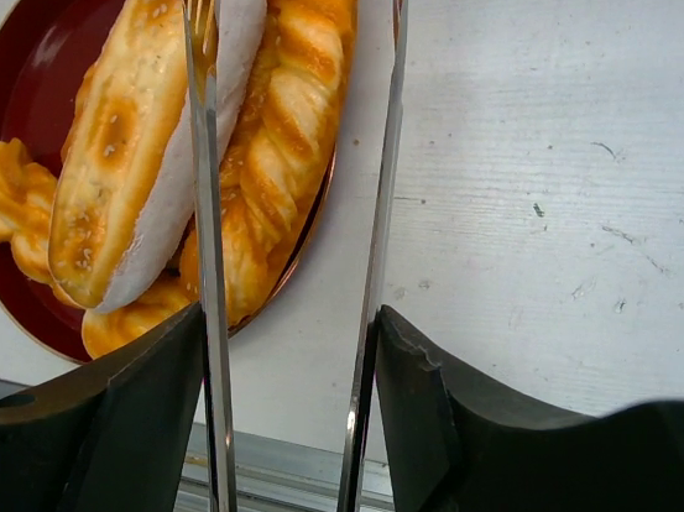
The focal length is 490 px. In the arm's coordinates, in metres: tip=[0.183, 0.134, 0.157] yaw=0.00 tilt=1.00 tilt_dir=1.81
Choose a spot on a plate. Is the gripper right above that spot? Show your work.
Plate: at (51, 38)
Where the gripper would land: (385, 307)
Gap right in the picture: about -0.261 m
Gap up in the picture: about 0.206 m
Picture right, in the arm's axes = (cos(yaw), sin(yaw)) = (cos(0.00), sin(0.00)) = (1.000, 0.000)
Picture up, in the arm's axes = (-sin(yaw), cos(yaw)) = (0.000, 1.000)
Move = gap right * picture right + gap up * picture up = -0.261 * (1.000, 0.000) + 0.206 * (0.000, 1.000) = (-0.261, 0.206) m
Goal = tip + move = (0.183, 0.134) + (-0.261, 0.206) = (-0.078, 0.340) m
Length of the move = sqrt((-0.261)^2 + 0.206^2) = 0.333 m
Lined up (within 0.02 m)? 0.333 >= 0.02, so no
